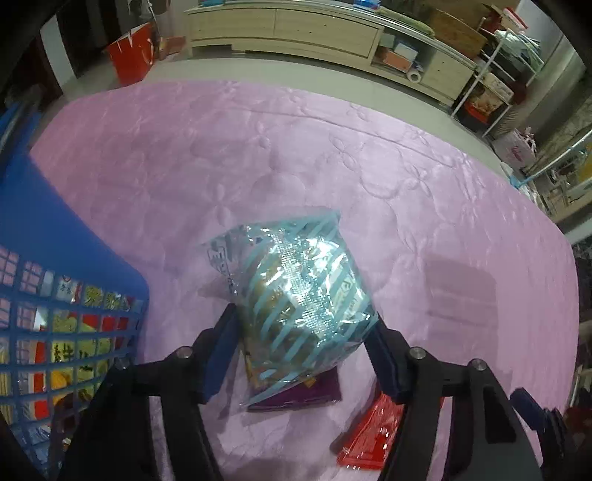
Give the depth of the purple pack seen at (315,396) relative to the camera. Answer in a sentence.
It's about 10.3 centimeters away.
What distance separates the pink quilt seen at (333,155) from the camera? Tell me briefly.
Roughly 17.9 centimeters.
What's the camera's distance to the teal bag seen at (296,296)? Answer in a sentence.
I'd say 9.5 centimeters.
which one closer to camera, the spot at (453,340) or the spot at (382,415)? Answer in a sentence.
I'd say the spot at (382,415).
